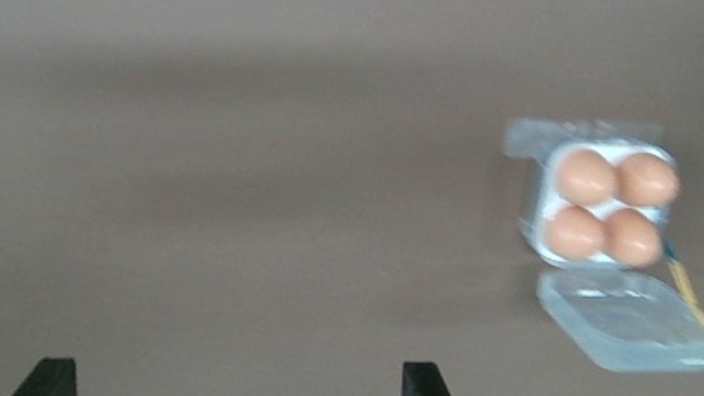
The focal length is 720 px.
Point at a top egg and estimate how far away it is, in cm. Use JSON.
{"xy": [586, 183], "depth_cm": 52.1}
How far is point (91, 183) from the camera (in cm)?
51.7
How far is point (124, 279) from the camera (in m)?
0.542
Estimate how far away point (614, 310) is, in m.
0.530
